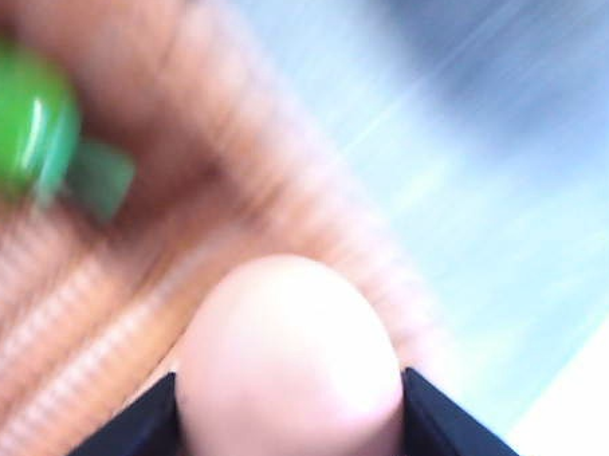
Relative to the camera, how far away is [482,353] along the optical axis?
0.852 ft

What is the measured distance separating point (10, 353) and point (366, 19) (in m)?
0.168

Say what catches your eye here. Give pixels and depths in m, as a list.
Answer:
- egg (291,400): 0.090 m

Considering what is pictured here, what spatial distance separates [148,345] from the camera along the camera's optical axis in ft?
0.649

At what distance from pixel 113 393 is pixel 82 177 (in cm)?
7.0

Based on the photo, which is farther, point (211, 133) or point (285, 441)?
point (211, 133)

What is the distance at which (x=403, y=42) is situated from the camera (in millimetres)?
236

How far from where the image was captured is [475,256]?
0.256 meters

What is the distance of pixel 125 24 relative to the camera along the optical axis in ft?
0.468

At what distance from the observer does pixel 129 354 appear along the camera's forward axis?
0.196 m

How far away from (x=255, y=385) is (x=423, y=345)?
99mm

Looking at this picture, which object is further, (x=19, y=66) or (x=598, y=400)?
(x=598, y=400)

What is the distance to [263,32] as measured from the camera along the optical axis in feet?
0.710

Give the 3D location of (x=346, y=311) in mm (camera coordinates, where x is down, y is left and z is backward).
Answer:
(14, -7, -102)

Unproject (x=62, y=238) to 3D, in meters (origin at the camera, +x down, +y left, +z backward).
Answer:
(0.003, 0.074, -0.185)

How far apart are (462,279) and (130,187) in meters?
0.142

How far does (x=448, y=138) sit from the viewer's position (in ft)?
0.811

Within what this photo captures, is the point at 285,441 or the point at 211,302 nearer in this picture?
the point at 285,441
